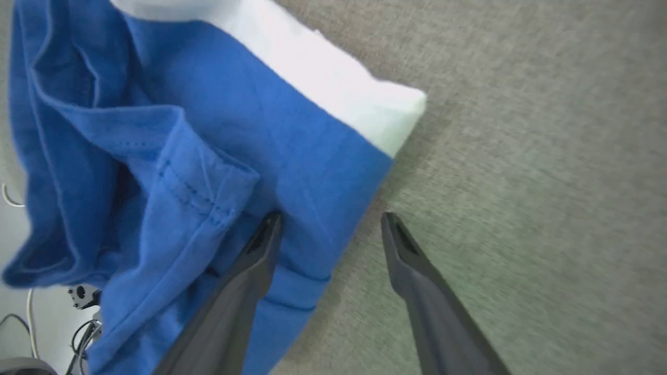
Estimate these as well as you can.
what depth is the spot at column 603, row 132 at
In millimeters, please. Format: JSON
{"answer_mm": 91}
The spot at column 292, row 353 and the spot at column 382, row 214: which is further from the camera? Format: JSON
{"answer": "spot at column 292, row 353"}
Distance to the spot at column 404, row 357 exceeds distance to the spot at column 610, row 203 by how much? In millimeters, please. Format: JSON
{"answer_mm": 24}
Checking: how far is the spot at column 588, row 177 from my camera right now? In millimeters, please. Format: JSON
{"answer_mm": 92}
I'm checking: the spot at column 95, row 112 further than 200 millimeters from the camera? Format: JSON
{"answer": false}
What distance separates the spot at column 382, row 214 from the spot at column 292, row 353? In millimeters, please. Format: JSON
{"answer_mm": 87}
